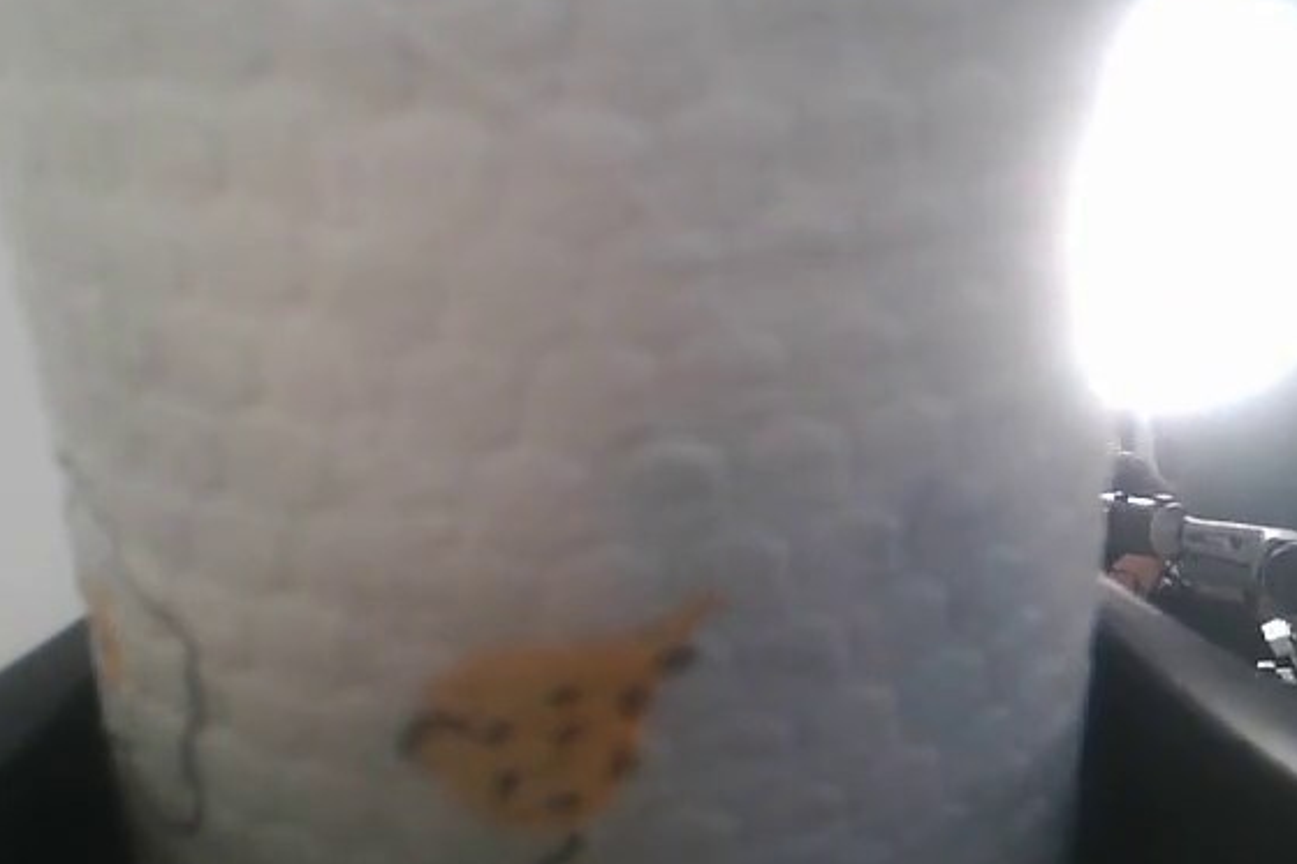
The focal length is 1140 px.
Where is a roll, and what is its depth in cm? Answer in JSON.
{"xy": [561, 327], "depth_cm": 5.8}
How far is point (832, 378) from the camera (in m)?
0.06
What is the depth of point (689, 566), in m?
0.06
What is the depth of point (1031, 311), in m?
0.07
